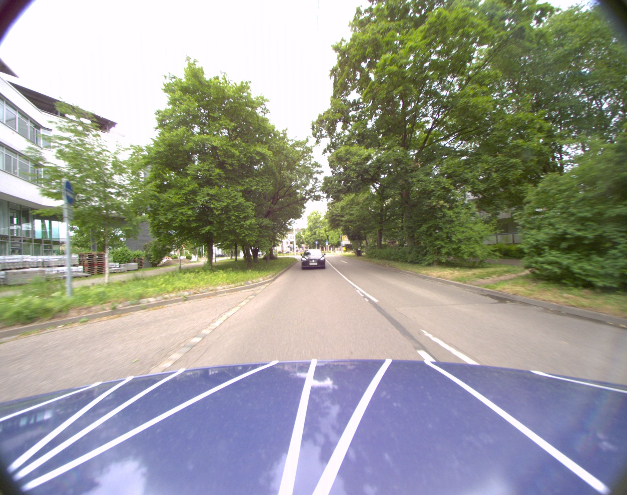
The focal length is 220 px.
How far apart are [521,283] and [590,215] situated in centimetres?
299

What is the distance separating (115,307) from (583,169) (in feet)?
40.3

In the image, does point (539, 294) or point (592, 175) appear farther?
point (539, 294)

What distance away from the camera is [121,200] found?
310 inches

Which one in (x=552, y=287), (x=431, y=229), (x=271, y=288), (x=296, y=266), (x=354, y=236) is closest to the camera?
(x=552, y=287)

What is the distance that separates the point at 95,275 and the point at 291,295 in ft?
57.2

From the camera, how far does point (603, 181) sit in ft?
15.6

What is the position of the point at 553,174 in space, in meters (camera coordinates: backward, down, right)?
(-14.51, -5.00, 15.75)

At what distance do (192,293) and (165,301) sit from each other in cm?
95

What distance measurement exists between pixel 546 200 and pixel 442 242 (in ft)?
15.8

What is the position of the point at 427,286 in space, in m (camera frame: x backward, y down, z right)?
(-9.09, 1.51, 4.66)

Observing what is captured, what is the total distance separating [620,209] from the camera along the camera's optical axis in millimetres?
4973

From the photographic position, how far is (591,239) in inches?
201

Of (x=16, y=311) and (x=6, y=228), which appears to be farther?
(x=6, y=228)

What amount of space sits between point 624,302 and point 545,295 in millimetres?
1282

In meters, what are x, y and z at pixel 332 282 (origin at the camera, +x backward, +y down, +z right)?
(-10.88, 1.60, 0.88)

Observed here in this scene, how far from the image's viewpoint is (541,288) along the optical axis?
21.1ft

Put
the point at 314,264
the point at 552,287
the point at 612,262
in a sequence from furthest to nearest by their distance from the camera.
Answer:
the point at 314,264 → the point at 552,287 → the point at 612,262

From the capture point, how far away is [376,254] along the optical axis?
70.4 feet

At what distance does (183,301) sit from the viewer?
6523 mm

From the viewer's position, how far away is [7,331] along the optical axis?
3.98m

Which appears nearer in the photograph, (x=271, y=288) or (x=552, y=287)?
(x=552, y=287)

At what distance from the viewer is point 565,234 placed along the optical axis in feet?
18.0
